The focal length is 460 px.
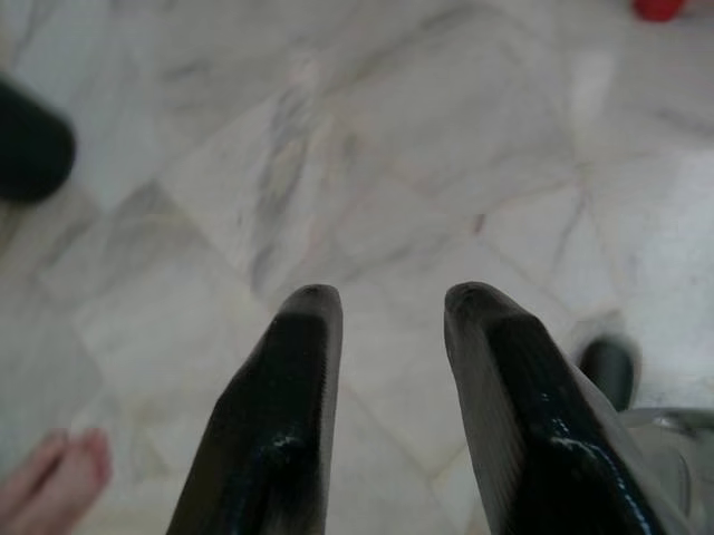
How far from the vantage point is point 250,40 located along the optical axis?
0.90m

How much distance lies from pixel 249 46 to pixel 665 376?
2.996ft

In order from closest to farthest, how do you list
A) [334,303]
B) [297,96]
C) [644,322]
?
[334,303] < [644,322] < [297,96]

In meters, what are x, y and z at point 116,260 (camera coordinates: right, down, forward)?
(-0.497, -0.012, 0.905)

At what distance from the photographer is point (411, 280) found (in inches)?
28.60

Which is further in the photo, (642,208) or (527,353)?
(642,208)

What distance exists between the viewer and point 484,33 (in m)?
0.81

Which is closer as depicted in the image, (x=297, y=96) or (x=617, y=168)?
(x=617, y=168)

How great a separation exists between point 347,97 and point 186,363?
0.58 meters

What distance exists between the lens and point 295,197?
2.679ft

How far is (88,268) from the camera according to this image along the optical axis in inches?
36.25

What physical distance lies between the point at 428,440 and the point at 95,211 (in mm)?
802

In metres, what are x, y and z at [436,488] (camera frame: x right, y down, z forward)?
(0.109, 0.328, 0.660)

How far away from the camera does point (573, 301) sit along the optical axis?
2.137 ft

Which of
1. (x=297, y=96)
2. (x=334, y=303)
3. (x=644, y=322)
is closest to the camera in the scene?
(x=334, y=303)

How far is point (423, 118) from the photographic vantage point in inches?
31.45

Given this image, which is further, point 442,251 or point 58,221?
point 58,221

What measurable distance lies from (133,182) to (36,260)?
28.4cm

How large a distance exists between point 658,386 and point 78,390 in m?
1.01

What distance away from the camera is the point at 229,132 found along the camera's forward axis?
0.88 metres

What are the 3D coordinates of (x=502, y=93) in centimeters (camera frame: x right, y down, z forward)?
(23.9, -29.6, 76.5)

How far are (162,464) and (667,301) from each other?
88.5 centimetres

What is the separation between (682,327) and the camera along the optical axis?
61.0 centimetres
